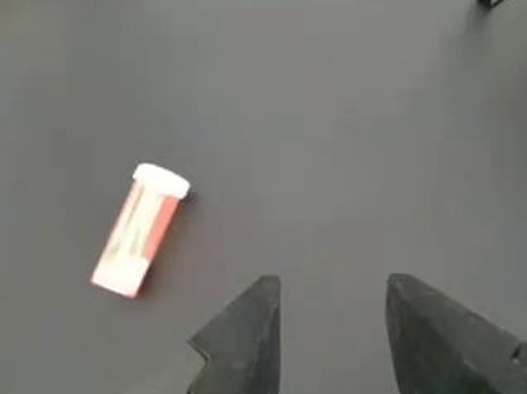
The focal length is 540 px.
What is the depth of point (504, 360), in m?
0.068
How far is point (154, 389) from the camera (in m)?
0.062
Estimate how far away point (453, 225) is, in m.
0.246
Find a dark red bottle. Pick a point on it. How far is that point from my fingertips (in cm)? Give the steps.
Where the fingertips would meet: at (332, 295), depth ≈ 10.9 cm
Dark red bottle: at (141, 230), depth ≈ 26.2 cm
Forward = object depth − fingertip depth = 26.2 − 10.9 = 15.3 cm
Right of the fingertips ≈ -7.8 cm
Down from the fingertips ≈ -0.5 cm
Distance = √(forward² + right² + down²) = √(15.3² + (-7.8)² + (-0.5)²) = 17.2 cm
